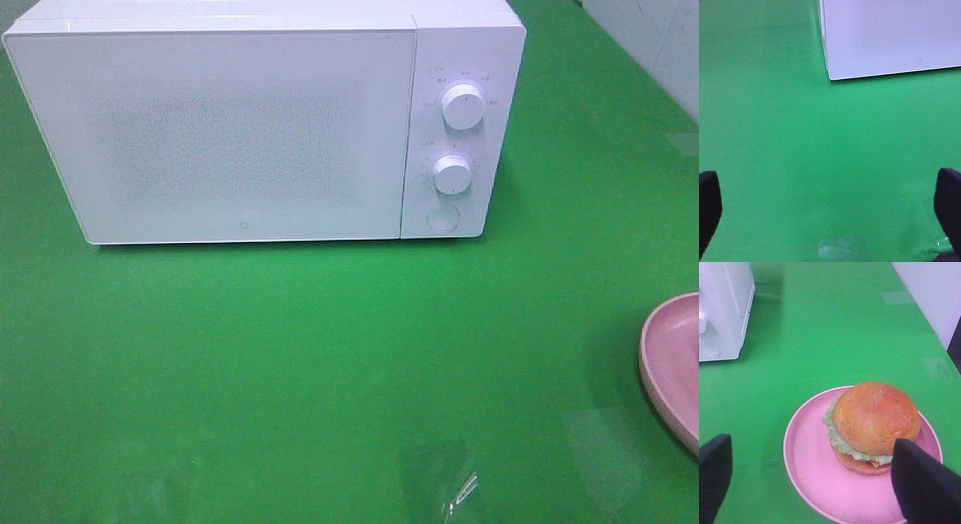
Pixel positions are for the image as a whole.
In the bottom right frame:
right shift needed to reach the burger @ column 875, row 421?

yes

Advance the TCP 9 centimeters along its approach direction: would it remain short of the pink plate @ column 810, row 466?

yes

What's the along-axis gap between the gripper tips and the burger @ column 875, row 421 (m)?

It's 0.172 meters.

